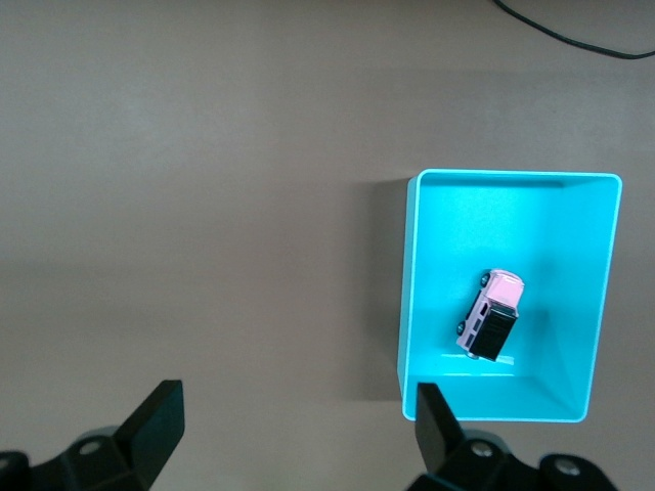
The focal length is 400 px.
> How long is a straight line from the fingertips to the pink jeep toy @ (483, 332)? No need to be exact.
It measures 405 millimetres.
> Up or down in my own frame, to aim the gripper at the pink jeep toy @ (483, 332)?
The gripper should go down.
